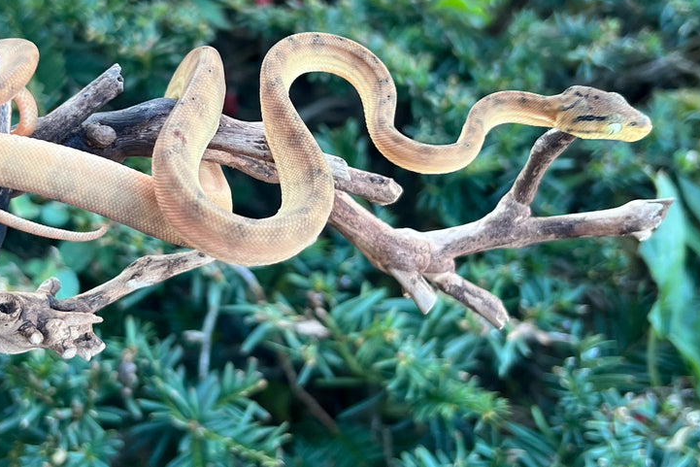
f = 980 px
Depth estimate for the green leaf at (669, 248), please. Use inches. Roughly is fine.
Roughly 18in.
